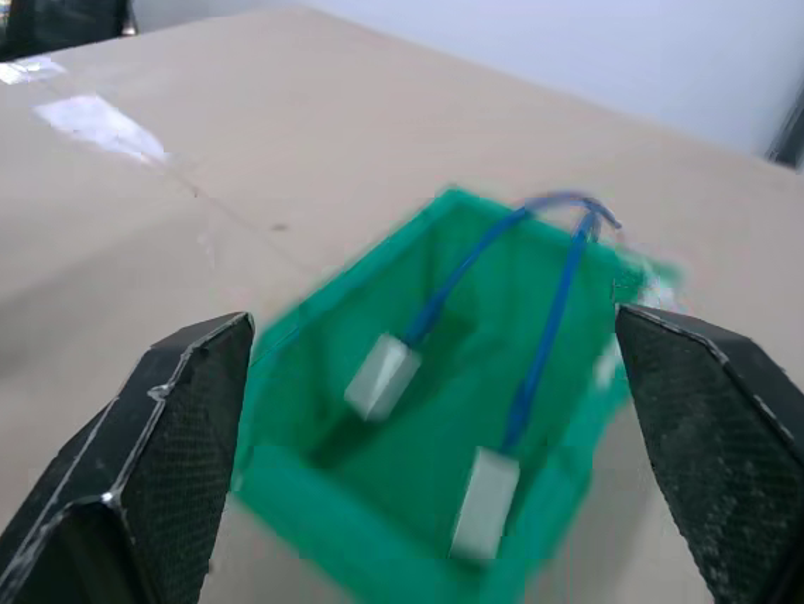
| the small white block located at <391, 364> z distance from camera | 9.0 inches |
| the small white block located at <391, 364> tip-to-tip length | 1.3 inches |
